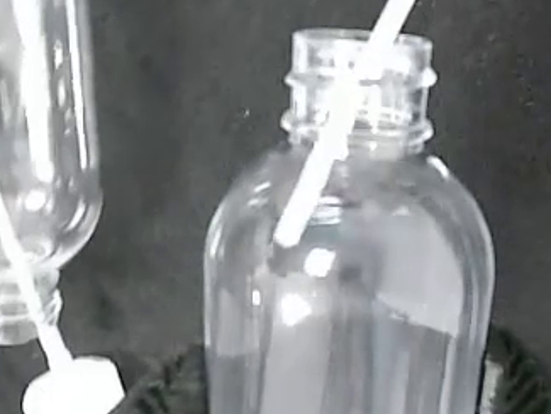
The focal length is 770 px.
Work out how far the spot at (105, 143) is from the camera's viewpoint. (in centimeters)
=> 18.8 cm
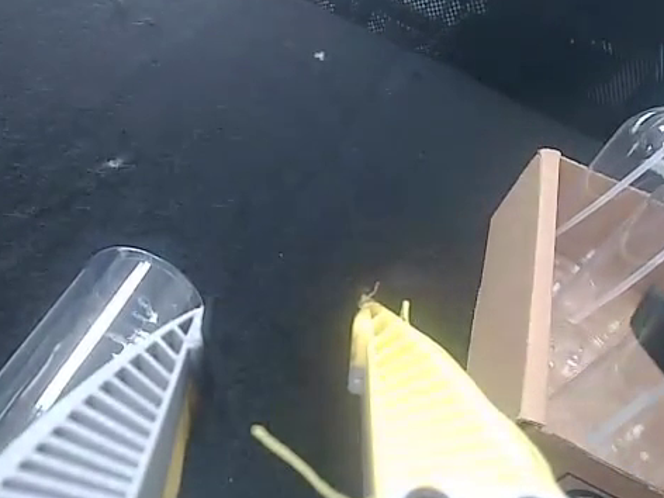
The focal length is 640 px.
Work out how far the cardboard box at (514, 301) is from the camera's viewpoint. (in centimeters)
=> 23.4 cm
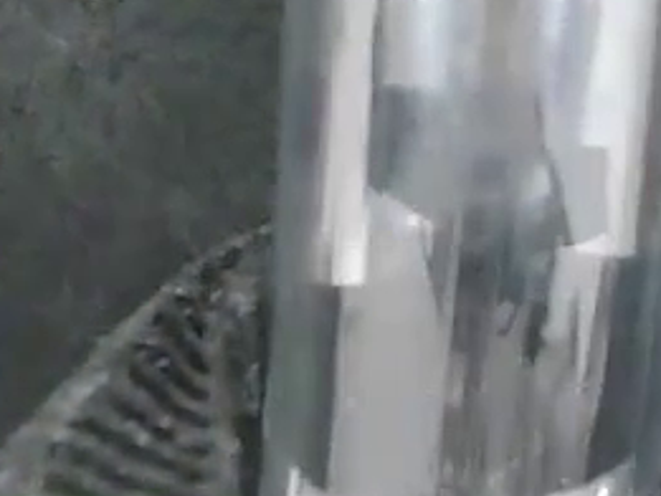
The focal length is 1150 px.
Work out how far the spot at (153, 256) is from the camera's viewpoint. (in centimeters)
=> 14.4 cm
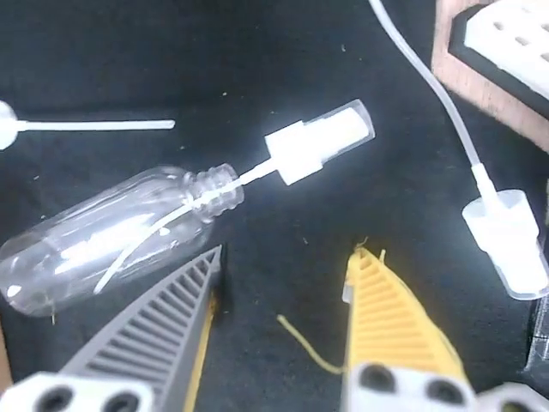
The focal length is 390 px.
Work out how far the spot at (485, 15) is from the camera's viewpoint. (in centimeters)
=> 15.1 cm
